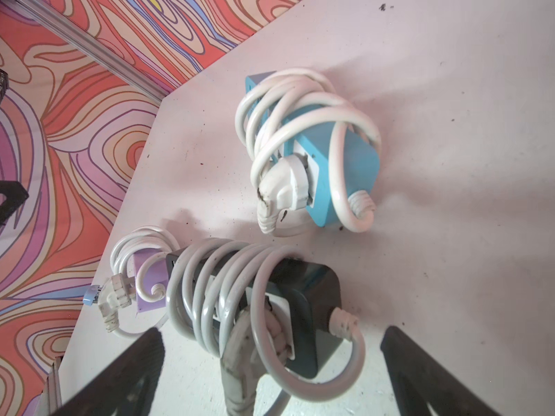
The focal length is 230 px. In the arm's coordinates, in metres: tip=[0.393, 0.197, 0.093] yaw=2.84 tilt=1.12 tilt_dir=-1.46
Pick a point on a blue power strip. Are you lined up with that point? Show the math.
Blue power strip: at (309, 145)
Spot straight below the gripper: (315, 342)
Offset right in the picture ≈ 0.018 m (as if seen from straight overhead; perspective puts the point's pixel left of the landing spot)
Offset up in the picture ≈ 0.097 m
Picture right, in the arm's axes = (cos(yaw), sin(yaw)) = (cos(2.84), sin(2.84)) = (-0.955, 0.297)
Picture up, in the arm's axes = (-sin(yaw), cos(yaw)) = (-0.297, -0.955)
Move = offset right · picture right + offset up · picture up = 0.018 · (-0.955, 0.297) + 0.097 · (-0.297, -0.955) = (-0.046, -0.087) m
Goal = tip + move = (0.393, 0.197) + (-0.046, -0.087) = (0.347, 0.110) m
Length of the move = √((-0.046)² + (-0.087)²) = 0.098 m
Lined up (within 0.02 m)? 0.098 ≥ 0.02, so no
